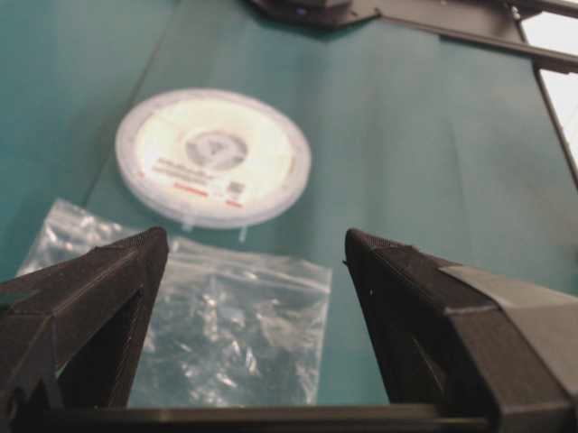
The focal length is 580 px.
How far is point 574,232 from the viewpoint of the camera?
47.1cm

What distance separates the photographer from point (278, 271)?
40.0 centimetres

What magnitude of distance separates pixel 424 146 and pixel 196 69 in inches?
8.74

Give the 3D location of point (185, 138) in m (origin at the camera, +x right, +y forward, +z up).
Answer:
(-0.074, 0.459, 0.059)

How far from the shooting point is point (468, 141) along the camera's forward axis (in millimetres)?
529

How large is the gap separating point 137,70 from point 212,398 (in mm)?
319

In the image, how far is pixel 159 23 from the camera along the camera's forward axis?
0.580 metres

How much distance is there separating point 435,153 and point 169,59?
261 millimetres

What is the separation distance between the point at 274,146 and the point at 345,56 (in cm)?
17.7

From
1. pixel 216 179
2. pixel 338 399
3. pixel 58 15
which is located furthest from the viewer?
pixel 58 15

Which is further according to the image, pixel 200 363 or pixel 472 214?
pixel 472 214

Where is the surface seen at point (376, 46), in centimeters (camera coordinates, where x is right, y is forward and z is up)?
(10.3, 60.9, 17.7)

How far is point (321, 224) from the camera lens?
17.11 inches

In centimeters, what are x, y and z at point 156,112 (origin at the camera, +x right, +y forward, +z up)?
(-10.0, 47.4, 8.3)

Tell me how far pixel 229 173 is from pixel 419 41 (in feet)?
1.020

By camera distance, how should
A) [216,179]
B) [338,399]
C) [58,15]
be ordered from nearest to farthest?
[338,399] → [216,179] → [58,15]

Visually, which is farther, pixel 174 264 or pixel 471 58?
pixel 471 58

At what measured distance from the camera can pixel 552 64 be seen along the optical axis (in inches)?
24.40

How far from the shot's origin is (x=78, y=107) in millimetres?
481

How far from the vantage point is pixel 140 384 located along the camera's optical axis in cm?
33.1

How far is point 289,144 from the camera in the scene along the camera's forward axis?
0.473 m

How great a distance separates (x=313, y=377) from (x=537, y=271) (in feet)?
0.666
